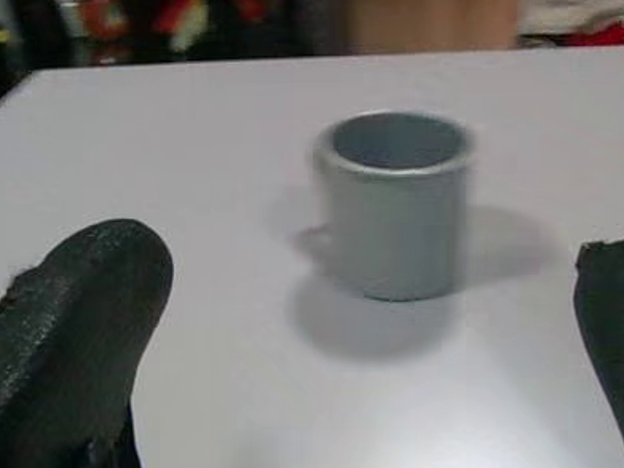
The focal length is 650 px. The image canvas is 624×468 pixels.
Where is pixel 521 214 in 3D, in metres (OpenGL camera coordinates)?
(0.131, 0.012, -0.404)

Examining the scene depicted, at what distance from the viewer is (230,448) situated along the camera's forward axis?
0.268 meters

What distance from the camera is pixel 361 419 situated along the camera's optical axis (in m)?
0.278

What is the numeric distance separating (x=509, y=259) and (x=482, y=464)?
0.142 metres

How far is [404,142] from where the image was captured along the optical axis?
35.1 centimetres

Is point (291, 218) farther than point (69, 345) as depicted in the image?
Yes

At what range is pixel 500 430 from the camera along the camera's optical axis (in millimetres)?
269

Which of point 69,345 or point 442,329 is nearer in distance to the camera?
point 69,345

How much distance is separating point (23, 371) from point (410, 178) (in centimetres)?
24.1

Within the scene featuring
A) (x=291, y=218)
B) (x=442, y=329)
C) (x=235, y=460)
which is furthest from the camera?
(x=291, y=218)

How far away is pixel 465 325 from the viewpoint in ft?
1.065

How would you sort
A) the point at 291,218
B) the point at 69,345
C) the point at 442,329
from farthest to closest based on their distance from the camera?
1. the point at 291,218
2. the point at 442,329
3. the point at 69,345

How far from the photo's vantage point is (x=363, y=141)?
0.352 metres

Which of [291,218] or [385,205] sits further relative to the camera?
[291,218]

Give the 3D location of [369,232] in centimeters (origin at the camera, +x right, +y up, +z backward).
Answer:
(2.7, 0.1, -30.4)

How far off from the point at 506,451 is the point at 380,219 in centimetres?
11.0

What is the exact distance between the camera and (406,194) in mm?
293

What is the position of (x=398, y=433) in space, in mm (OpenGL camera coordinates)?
(36, -82, -271)

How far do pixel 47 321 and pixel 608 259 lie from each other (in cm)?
7.4

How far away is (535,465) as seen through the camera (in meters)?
0.253

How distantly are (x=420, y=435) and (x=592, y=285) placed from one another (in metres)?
0.187

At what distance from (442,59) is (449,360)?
0.490m

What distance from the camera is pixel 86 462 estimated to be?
7.4 centimetres
